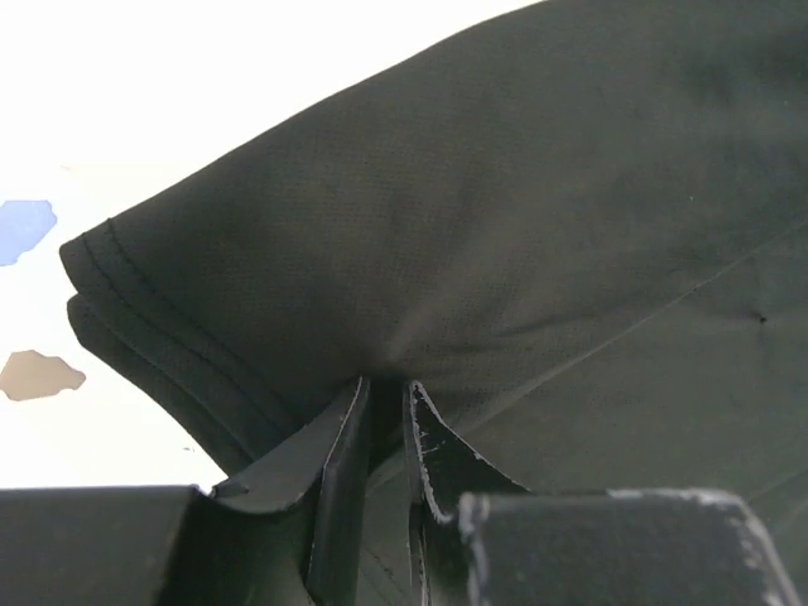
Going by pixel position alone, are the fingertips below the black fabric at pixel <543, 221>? Yes.
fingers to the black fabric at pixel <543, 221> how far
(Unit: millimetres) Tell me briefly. Estimated at 73 millimetres.
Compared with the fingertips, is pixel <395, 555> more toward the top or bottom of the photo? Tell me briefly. Pixel <395, 555> is closer to the bottom edge than the fingertips.
